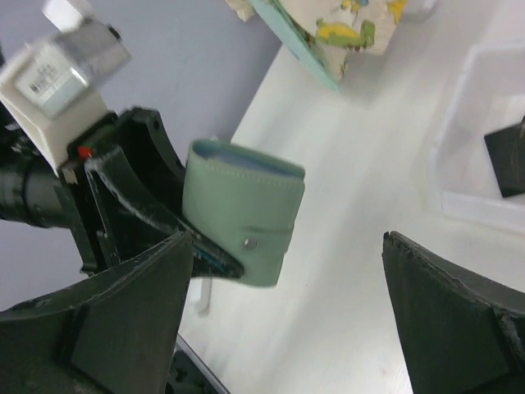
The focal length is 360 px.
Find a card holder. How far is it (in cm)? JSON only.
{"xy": [244, 185], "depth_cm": 20.4}
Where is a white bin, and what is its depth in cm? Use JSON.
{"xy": [522, 78], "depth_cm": 37.9}
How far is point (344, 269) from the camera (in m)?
0.456
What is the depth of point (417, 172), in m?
0.446
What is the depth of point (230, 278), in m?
0.252
